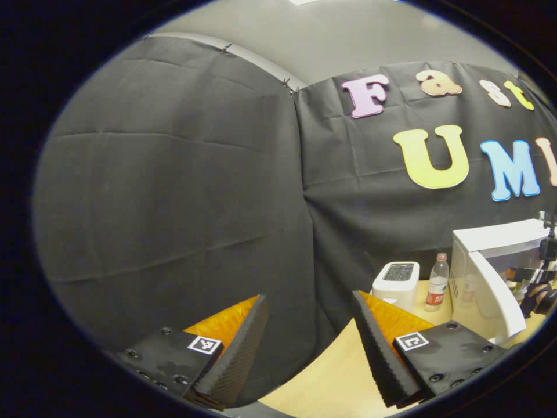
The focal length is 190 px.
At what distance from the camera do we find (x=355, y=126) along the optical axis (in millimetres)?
814

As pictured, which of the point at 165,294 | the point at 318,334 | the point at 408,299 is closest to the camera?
the point at 408,299

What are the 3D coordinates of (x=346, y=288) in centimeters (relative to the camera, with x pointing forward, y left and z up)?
(84.3, -34.0, -47.5)

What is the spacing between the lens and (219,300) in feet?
1.754

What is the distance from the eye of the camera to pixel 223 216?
0.617 meters

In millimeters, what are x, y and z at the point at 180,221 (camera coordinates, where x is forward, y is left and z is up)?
(510, 300, -41)

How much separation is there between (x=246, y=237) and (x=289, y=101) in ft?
3.331

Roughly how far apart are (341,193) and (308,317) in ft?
2.417

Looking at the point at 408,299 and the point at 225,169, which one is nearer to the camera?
the point at 408,299

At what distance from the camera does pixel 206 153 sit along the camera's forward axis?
0.602 m

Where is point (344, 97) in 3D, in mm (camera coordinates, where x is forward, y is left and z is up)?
(869, -359, 760)

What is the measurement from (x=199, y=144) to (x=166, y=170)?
0.538 feet

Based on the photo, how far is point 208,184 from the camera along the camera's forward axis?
59.6cm

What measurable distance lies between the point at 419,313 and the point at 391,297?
0.611 feet

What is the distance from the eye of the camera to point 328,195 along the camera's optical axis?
0.877m

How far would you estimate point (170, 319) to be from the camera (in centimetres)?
40.0

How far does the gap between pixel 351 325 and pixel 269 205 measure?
1.990 feet

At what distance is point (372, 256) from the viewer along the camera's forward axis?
746 mm

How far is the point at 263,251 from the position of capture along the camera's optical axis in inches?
27.73

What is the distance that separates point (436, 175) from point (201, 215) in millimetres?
910

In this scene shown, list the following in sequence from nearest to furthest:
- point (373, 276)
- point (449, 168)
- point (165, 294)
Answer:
point (165, 294)
point (449, 168)
point (373, 276)

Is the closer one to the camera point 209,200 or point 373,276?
point 209,200

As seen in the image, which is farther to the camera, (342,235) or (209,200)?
(342,235)
